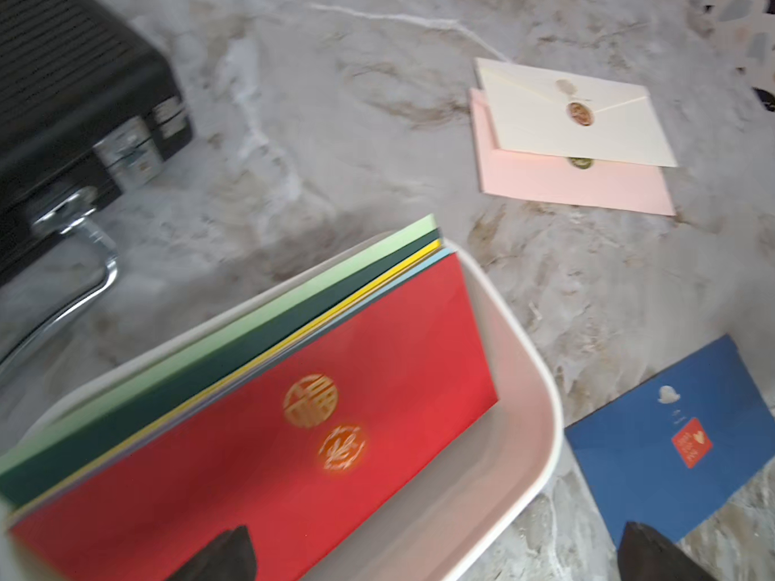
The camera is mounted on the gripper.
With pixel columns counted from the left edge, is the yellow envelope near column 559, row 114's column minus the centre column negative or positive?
positive
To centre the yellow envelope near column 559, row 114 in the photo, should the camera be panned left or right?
right
